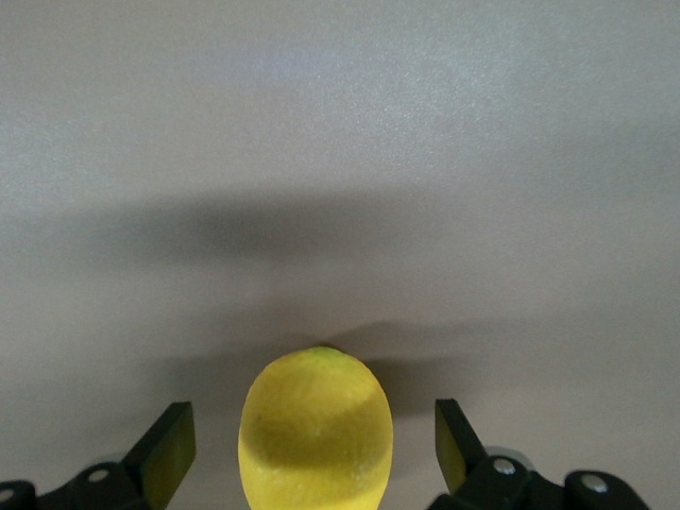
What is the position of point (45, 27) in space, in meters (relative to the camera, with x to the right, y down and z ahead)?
(-0.121, -0.094, 0.167)

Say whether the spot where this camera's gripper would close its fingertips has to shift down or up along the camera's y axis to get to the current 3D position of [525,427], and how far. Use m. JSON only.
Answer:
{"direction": "down", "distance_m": 0.026}

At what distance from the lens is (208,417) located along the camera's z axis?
0.206 meters

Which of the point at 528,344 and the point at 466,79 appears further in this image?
the point at 528,344

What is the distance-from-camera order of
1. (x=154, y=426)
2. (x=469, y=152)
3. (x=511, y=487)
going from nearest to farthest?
1. (x=511, y=487)
2. (x=154, y=426)
3. (x=469, y=152)

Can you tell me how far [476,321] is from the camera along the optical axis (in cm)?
19.2

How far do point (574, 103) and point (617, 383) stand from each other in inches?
5.26

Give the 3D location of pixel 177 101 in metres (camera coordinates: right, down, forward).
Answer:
(-0.069, -0.065, 0.172)

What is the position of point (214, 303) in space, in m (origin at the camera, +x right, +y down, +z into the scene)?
(-0.060, 0.022, 0.192)

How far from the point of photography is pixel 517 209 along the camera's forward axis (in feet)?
0.589

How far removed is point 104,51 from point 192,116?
43 millimetres

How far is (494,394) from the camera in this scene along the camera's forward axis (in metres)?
0.200

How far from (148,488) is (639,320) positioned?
0.690ft

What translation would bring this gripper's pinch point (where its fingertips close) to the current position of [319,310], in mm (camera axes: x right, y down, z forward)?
(0, -35, 28)

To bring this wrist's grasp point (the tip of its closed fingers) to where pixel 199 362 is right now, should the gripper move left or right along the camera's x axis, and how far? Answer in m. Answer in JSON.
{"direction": "left", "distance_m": 0.059}

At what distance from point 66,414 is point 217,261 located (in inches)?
4.58

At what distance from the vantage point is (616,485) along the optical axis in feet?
0.309

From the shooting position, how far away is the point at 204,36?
16.6cm

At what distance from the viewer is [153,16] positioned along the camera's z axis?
0.541 feet

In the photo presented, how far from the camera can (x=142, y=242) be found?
18.6cm

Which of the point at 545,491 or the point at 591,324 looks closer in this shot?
the point at 545,491

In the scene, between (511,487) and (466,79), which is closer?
(511,487)

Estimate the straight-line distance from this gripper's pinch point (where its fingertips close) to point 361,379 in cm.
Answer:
2.1

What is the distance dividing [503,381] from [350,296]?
8.6 centimetres

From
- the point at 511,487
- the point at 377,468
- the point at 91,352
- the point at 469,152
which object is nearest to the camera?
the point at 511,487

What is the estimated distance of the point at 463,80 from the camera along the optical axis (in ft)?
0.551

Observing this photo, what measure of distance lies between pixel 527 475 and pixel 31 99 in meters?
0.227
